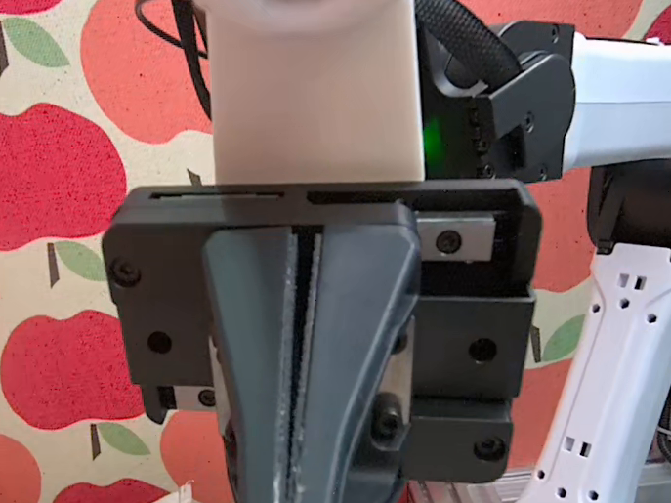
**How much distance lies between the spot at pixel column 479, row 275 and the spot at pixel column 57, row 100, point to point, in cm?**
Straight line: 58.3 centimeters.

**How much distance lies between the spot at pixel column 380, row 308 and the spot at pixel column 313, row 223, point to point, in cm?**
Straight line: 2.9 centimeters.

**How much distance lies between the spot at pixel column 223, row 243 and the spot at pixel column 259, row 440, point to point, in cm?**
Straight line: 4.8 centimeters.

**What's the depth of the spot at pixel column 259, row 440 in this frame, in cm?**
10.9 centimeters or so.

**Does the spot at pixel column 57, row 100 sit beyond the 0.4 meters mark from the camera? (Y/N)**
Y.

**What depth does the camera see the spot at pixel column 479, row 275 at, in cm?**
Close to 16.8 centimeters.

